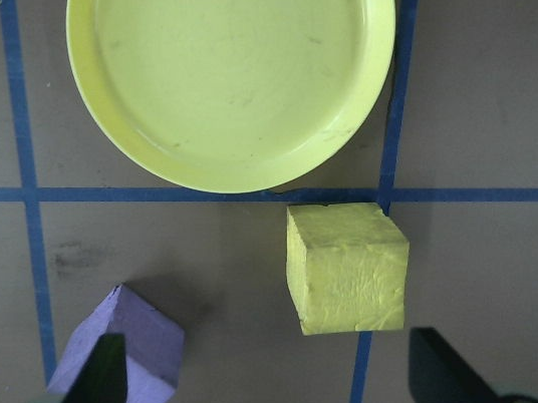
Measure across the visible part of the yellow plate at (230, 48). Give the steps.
Real size ≈ 18.3 cm
Edge pixels: (70, 60), (389, 60)
Apparent size = 389 − 70 = 319 px
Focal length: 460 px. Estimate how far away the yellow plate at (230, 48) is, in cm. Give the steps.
Distance = focal length × real size ÷ apparent size = 460 × 18.3 ÷ 319 = 26.4 cm
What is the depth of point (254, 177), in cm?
29.2
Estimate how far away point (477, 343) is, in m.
0.36
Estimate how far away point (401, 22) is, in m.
0.28
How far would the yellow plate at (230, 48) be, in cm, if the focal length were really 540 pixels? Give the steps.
Distance = focal length × real size ÷ apparent size = 540 × 18.3 ÷ 319 = 31.0 cm
